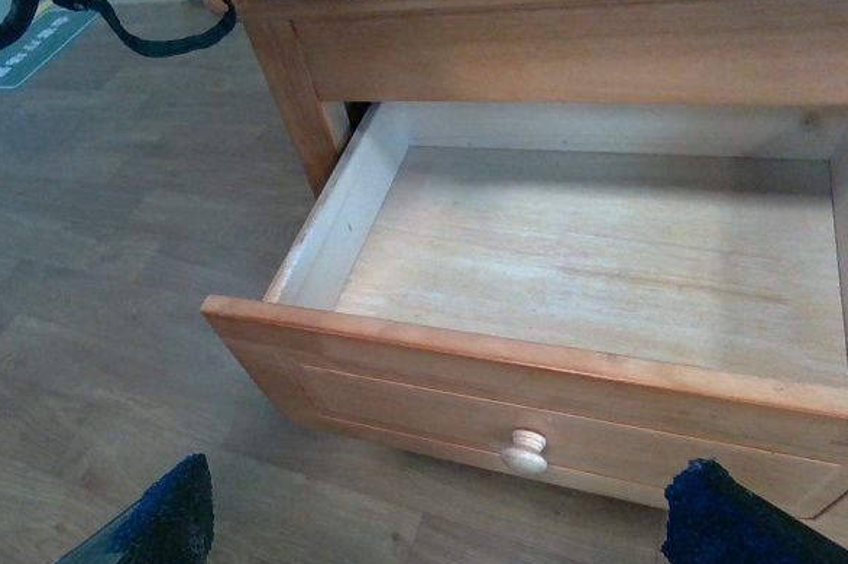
How far in front of the end effector tip, along its axis, is the open drawer at column 530, row 370? (Unit: cm) Answer: Looking down the gripper's axis, the fingertips are behind the open drawer at column 530, row 370 by 14.8 centimetres.
Operator question: is the open drawer at column 530, row 370 to the gripper's left in this view? (yes/no) Answer: no
